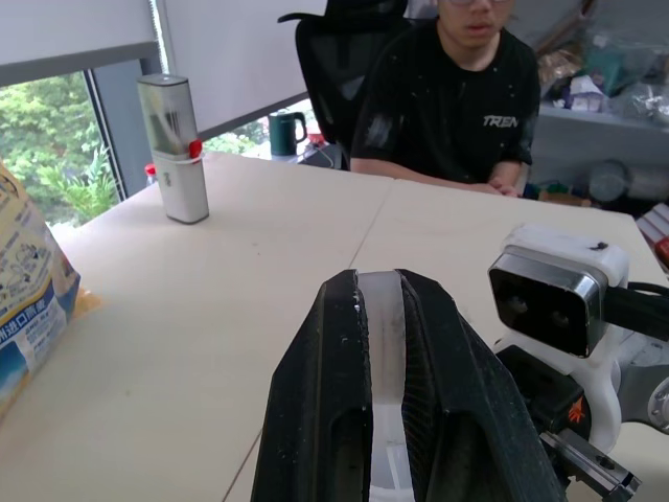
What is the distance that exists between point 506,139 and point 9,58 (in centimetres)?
97.6

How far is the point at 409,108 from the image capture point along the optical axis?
905 mm

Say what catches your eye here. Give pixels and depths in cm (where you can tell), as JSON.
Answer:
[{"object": "clear strip", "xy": [383, 346]}, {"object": "black shirt", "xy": [448, 100], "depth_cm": 90.2}]

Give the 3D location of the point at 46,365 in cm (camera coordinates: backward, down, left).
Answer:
(-36.1, 9.8, 25.7)

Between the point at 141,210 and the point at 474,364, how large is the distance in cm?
60.7

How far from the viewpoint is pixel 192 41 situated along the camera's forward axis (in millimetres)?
973

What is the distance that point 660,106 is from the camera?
1215 mm

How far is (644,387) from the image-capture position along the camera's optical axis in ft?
0.710

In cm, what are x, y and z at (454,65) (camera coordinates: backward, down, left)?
(-87.9, -41.1, -25.6)

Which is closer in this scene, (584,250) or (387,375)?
(387,375)

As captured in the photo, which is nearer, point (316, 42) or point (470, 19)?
point (470, 19)

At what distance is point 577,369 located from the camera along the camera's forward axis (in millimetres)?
178

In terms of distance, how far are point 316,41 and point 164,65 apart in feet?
1.237

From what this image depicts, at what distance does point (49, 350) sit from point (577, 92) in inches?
61.31

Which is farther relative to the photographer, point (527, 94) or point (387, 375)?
point (527, 94)

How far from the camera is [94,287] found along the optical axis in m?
0.448

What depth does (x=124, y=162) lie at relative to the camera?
101.7 cm

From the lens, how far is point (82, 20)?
0.741 m
